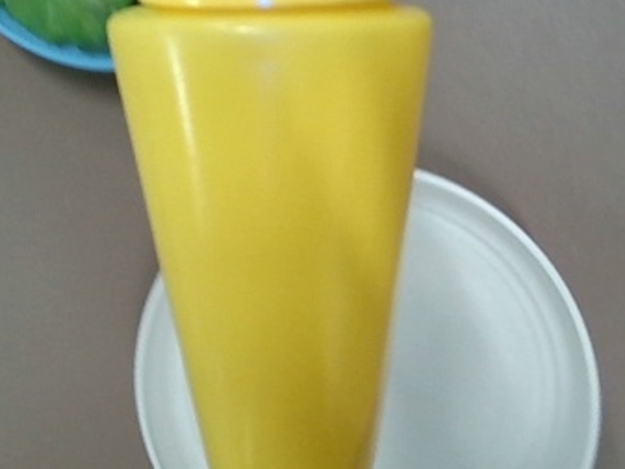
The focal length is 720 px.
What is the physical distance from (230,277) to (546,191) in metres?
0.22

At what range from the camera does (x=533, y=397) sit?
28.9 cm

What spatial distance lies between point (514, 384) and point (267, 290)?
0.731 ft

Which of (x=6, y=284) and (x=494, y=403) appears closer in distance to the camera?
(x=494, y=403)

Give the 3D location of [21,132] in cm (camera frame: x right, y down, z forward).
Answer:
(-14.0, -4.9, 35.9)

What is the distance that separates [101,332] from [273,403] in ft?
0.89

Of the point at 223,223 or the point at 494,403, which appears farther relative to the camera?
the point at 494,403

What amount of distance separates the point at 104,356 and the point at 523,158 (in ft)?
0.72

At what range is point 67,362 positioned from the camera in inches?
14.25

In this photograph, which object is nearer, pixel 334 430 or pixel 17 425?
pixel 334 430

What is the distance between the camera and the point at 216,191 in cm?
9.2

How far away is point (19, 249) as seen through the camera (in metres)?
0.36

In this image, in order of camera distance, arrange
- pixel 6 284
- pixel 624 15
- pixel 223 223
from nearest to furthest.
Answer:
pixel 223 223 < pixel 624 15 < pixel 6 284

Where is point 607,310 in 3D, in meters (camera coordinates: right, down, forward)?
(0.122, 0.031, 0.288)

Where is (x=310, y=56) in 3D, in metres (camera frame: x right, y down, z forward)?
(0.000, -0.021, 0.085)

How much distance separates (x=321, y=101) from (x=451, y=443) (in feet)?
0.82

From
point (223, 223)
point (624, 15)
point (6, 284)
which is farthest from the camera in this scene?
point (6, 284)

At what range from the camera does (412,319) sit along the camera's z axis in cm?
30.5

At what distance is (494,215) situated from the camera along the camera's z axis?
10.80 inches

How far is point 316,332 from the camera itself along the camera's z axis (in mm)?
101

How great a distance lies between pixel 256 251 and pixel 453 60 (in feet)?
0.75

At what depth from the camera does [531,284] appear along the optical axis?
281 mm

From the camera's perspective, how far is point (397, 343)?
308mm
